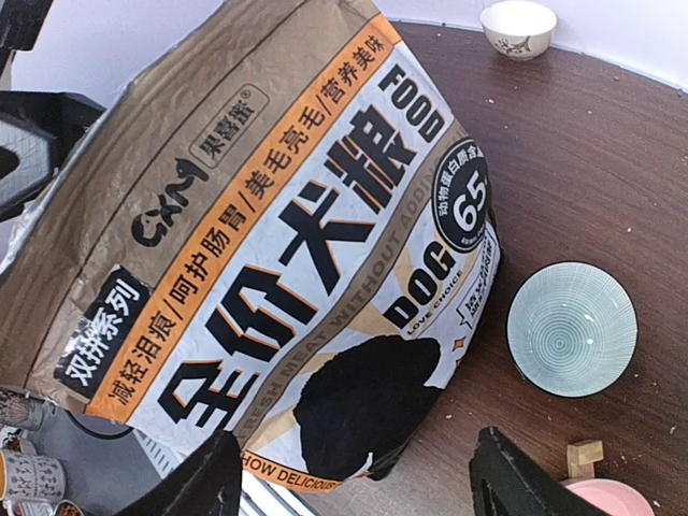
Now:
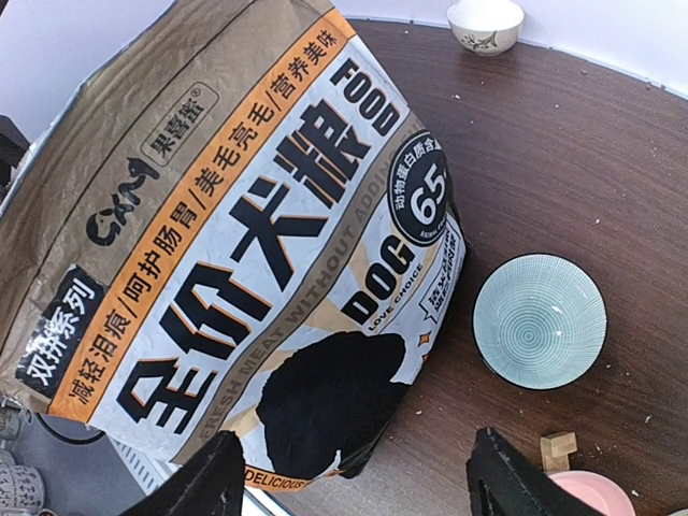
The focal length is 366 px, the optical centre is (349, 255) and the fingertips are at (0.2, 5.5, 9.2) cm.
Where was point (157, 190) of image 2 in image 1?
[206, 192]
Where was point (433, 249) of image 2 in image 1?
[472, 256]
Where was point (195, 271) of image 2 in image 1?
[242, 274]
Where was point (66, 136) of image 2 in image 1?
[112, 135]
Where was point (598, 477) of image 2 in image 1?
[621, 486]
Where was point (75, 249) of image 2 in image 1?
[120, 250]
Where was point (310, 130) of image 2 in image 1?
[359, 135]
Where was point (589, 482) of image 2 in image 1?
[612, 490]
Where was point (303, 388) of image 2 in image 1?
[340, 390]
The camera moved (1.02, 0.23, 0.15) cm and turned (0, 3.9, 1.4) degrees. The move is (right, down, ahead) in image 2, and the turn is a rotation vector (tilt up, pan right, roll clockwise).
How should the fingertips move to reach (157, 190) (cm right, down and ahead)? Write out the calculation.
In image 1: (206, 192)
Lens distortion: too large to triangulate
Depth ≈ 13.4 cm
Right of the camera ≈ -7.9 cm
Down from the camera ≈ -2.7 cm
From the fingertips = (right, down, depth) - fingertips = (-7.9, -2.7, 13.4) - (0.2, 5.5, 9.2) = (-8.1, -8.2, 4.2) cm
Would closing now pinch that exact spot? no
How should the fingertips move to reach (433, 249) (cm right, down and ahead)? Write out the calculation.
In image 1: (472, 256)
Lens distortion: too large to triangulate
Depth ≈ 23.0 cm
Right of the camera = (x - centre x) · depth / focal length = (433 - 349) · 23.0 / 366 = 5.3 cm
Down from the camera = (y - centre y) · depth / focal length = (249 - 255) · 23.0 / 366 = -0.4 cm
From the fingertips = (right, down, depth) - fingertips = (5.3, -0.4, 23.0) - (0.2, 5.5, 9.2) = (5.1, -5.9, 13.8) cm
Would closing now pinch that exact spot? no
